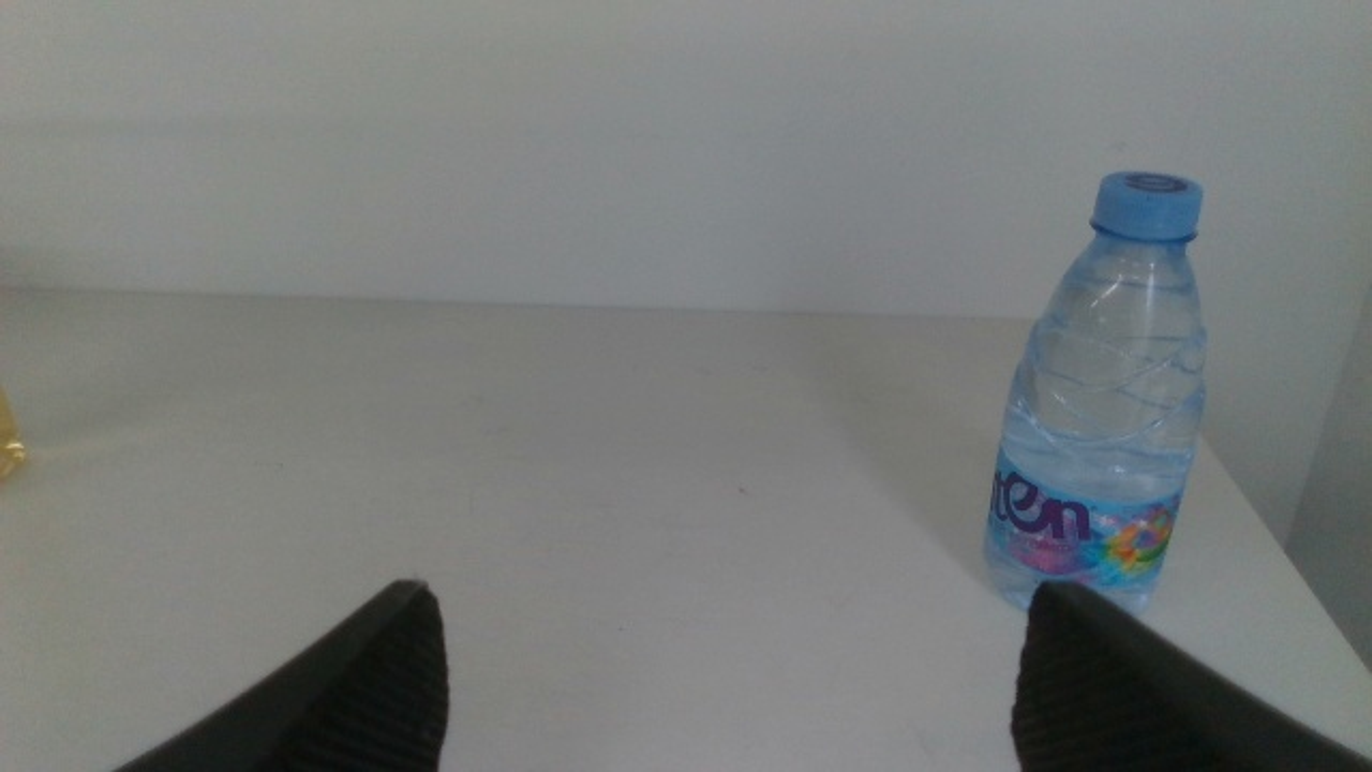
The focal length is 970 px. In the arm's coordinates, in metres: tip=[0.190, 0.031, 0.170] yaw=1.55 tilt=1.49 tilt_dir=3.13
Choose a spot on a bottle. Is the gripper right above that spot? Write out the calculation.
Bottle: at (1107, 387)
Going straight down, the gripper lands: below the image
Error right in the image ≈ 0.132 m
Error up in the image ≈ 0.201 m
Image right, in the arm's axes = (cos(yaw), sin(yaw)) = (cos(1.55), sin(1.55)) = (0.021, 1.000)
Image up, in the arm's axes = (-sin(yaw), cos(yaw)) = (-1.000, 0.021)
Move = error right × image right + error up × image up = 0.132 × (0.021, 1.000) + 0.201 × (-1.000, 0.021) = (-0.198, 0.136) m
Goal = tip + move = (0.190, 0.031) + (-0.198, 0.136) = (-0.008, 0.167) m
Distance to move = √((-0.198)² + 0.136²) = 0.240 m
Lined up (within 0.02 m)? 0.240 ≥ 0.02, so no
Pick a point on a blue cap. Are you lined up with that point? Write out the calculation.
Blue cap: at (1145, 202)
Going straight down, the gripper lands: below the image
Error right in the image ≈ 0.135 m
Error up in the image ≈ 0.205 m
Image right, in the arm's axes = (cos(yaw), sin(yaw)) = (cos(1.55), sin(1.55)) = (0.021, 1.000)
Image up, in the arm's axes = (-sin(yaw), cos(yaw)) = (-1.000, 0.021)
Move = error right × image right + error up × image up = 0.135 × (0.021, 1.000) + 0.205 × (-1.000, 0.021) = (-0.202, 0.139) m
Goal = tip + move = (0.190, 0.031) + (-0.202, 0.139) = (-0.012, 0.170) m
Distance to move = √((-0.202)² + 0.139²) = 0.245 m
Lined up (within 0.02 m)? 0.245 ≥ 0.02, so no
